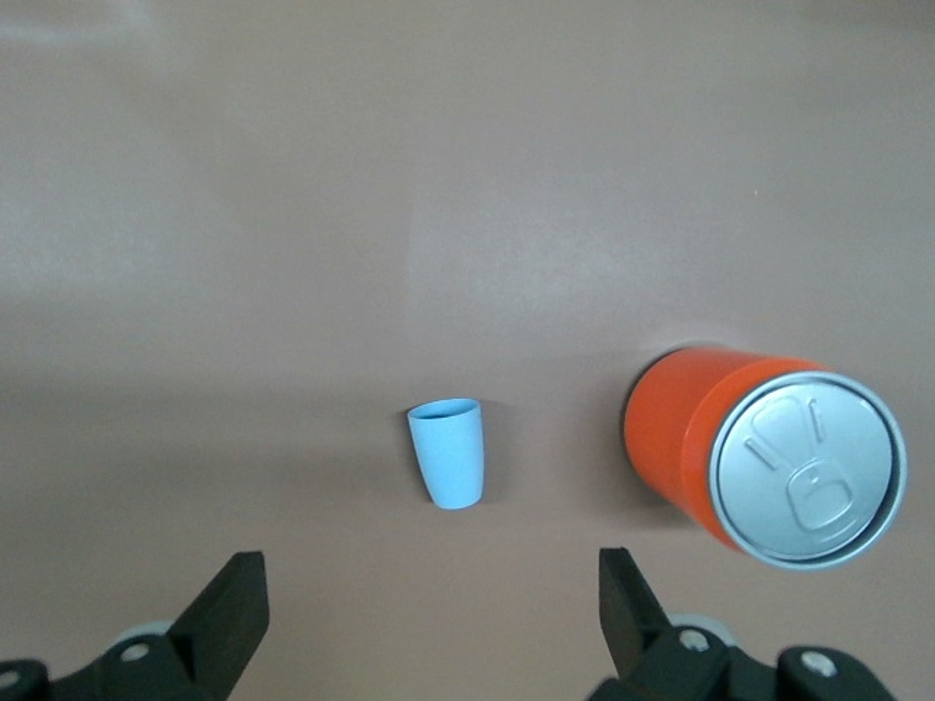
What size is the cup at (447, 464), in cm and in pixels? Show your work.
Actual size ≈ 11.8 cm
Endpoints: (443, 399), (450, 508)
Size in pixels = √((450 − 443)² + (508 − 399)²) = 109 px
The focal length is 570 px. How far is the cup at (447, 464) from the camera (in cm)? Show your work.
Depth = focal length × actual size ÷ size in pixels = 570 × 11.8 ÷ 109 = 61.7 cm
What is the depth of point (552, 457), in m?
0.643
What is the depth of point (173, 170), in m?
0.605
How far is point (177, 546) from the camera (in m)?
0.637
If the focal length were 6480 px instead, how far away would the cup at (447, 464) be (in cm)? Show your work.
Depth = focal length × actual size ÷ size in pixels = 6480 × 11.8 ÷ 109 = 701.5 cm
